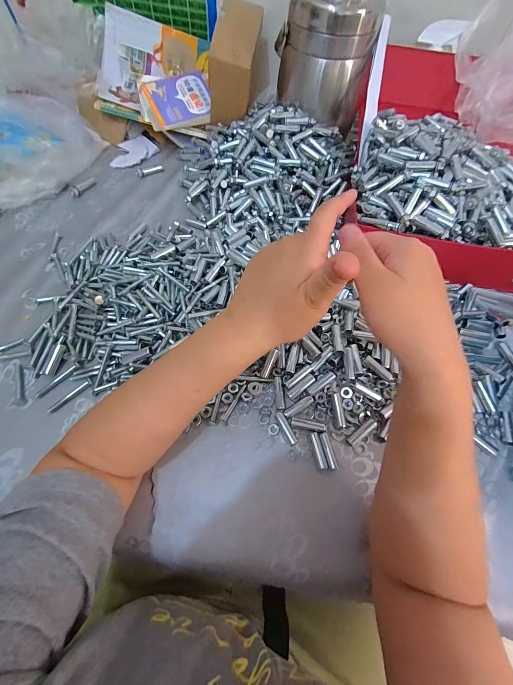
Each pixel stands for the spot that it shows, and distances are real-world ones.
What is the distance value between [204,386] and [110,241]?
14.22 inches

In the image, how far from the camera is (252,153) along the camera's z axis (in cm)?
49.3

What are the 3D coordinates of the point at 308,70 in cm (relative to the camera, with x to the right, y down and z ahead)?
(9.1, -47.4, 48.6)

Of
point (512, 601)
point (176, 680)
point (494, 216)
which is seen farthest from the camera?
point (494, 216)

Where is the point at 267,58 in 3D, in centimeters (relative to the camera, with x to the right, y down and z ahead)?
(2.5, -62.2, 61.2)

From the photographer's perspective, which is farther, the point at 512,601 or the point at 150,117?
the point at 150,117

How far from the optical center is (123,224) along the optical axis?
481 millimetres

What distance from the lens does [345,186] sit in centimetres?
48.4

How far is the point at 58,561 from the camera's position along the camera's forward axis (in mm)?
183

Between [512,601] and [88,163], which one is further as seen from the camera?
[88,163]

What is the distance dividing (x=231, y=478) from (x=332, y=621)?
0.931 ft

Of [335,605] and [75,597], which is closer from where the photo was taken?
[75,597]

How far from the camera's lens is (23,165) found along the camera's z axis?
0.471 m

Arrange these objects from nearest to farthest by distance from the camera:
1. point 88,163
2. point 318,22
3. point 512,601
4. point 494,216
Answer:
1. point 512,601
2. point 494,216
3. point 318,22
4. point 88,163

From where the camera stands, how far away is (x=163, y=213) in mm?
497

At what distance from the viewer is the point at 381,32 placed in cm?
45.6

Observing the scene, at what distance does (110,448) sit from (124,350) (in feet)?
0.485

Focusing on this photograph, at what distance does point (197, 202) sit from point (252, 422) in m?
0.404

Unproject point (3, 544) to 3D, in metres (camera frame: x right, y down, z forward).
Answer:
(-0.161, 0.128, 0.177)

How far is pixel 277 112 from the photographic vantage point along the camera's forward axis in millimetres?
500

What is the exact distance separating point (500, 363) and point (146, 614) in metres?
0.488

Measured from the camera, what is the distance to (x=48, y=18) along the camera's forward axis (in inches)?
24.21

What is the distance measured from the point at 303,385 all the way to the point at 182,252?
26.8 cm
